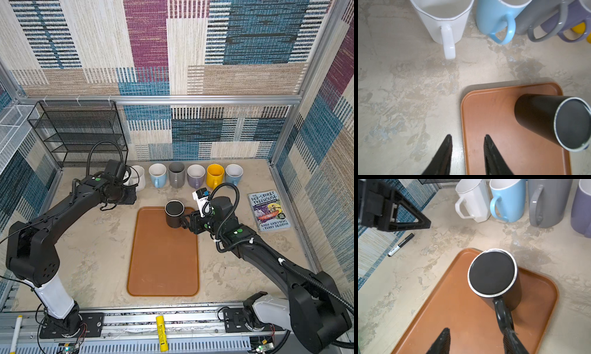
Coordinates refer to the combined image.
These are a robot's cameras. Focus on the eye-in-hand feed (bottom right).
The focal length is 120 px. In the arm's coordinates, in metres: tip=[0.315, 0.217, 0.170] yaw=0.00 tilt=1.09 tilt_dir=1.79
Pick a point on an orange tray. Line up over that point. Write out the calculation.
Orange tray: at (456, 319)
Where the gripper would land: (507, 343)
Error right in the picture: about -0.112 m
Error up in the picture: about 0.048 m
Picture right, in the arm's axes = (cos(yaw), sin(yaw)) = (cos(0.00), sin(0.00)) = (1.000, 0.000)
Picture up, in the arm's axes = (-sin(yaw), cos(yaw)) = (0.000, 1.000)
Move = error right * picture right + error up * picture up = -0.112 * (1.000, 0.000) + 0.048 * (0.000, 1.000) = (-0.112, 0.048) m
Goal = tip + move = (0.315, 0.217) + (-0.112, 0.048) = (0.203, 0.265) m
Length of the move = sqrt((-0.112)^2 + 0.048^2) = 0.122 m
Lined up before the move (within 0.02 m)? 0.122 >= 0.02, so no
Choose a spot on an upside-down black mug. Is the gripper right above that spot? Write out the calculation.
Upside-down black mug: at (492, 272)
Where the gripper would land: (507, 343)
Error right in the picture: about 0.005 m (measured parallel to the ground, though from here the point appears left of the landing spot)
Error up in the picture: about 0.085 m
Picture right, in the arm's axes = (cos(yaw), sin(yaw)) = (cos(0.00), sin(0.00)) = (1.000, 0.000)
Picture up, in the arm's axes = (-sin(yaw), cos(yaw)) = (0.000, 1.000)
Move = error right * picture right + error up * picture up = 0.005 * (1.000, 0.000) + 0.085 * (0.000, 1.000) = (0.005, 0.085) m
Goal = tip + move = (0.315, 0.217) + (0.005, 0.085) = (0.320, 0.302) m
Length of the move = sqrt(0.005^2 + 0.085^2) = 0.085 m
Lined up (within 0.02 m)? 0.085 >= 0.02, so no
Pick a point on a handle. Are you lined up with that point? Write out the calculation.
Handle: at (500, 310)
Where the gripper would land: (507, 343)
Error right in the picture: about 0.009 m (measured parallel to the ground, though from here the point appears left of the landing spot)
Error up in the picture: about 0.034 m
Picture right, in the arm's axes = (cos(yaw), sin(yaw)) = (cos(0.00), sin(0.00)) = (1.000, 0.000)
Picture up, in the arm's axes = (-sin(yaw), cos(yaw)) = (0.000, 1.000)
Move = error right * picture right + error up * picture up = 0.009 * (1.000, 0.000) + 0.034 * (0.000, 1.000) = (0.009, 0.034) m
Goal = tip + move = (0.315, 0.217) + (0.009, 0.034) = (0.324, 0.251) m
Length of the move = sqrt(0.009^2 + 0.034^2) = 0.035 m
Lined up (within 0.02 m)? 0.035 >= 0.02, so no
